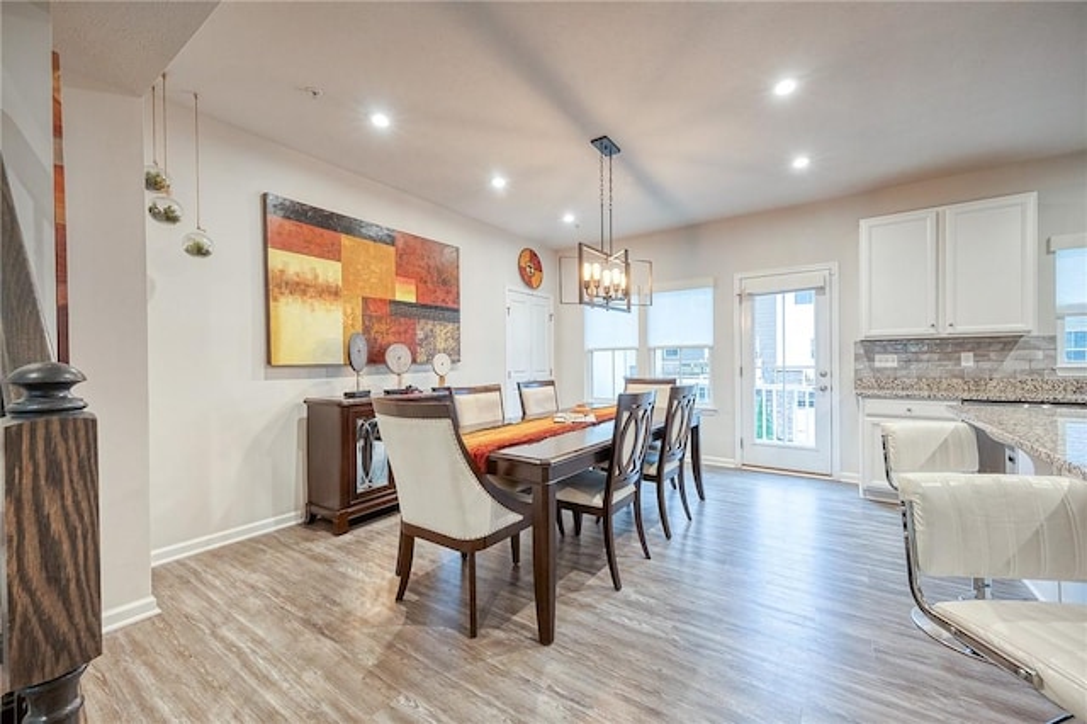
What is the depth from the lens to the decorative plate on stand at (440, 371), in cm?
426.2
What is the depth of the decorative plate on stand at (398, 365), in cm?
387.9
